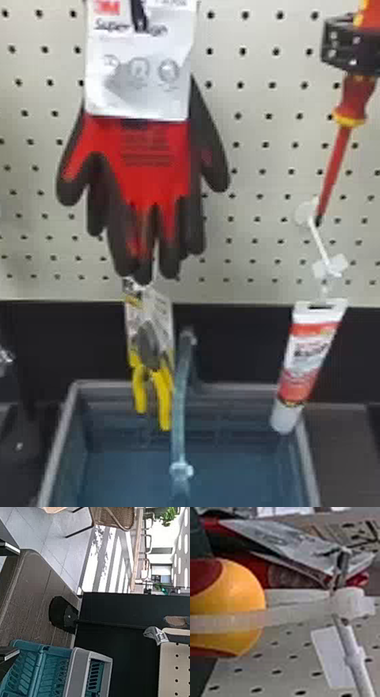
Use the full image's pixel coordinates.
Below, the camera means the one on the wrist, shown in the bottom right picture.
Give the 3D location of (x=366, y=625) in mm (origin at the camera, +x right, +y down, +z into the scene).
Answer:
(75, 22, 376)

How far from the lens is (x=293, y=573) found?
0.862ft

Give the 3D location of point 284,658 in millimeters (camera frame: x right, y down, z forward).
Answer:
(0, 42, 313)

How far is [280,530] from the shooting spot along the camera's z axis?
0.28m

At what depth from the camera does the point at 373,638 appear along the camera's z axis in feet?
1.10

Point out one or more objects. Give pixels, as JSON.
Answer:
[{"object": "screwdriver", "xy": [241, 604]}]

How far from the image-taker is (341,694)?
9.48 inches

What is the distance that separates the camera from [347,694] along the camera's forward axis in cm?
24.0

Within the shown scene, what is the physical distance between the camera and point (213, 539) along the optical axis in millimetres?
272

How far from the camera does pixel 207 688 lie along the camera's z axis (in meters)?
0.28

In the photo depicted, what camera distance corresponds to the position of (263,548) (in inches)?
10.19
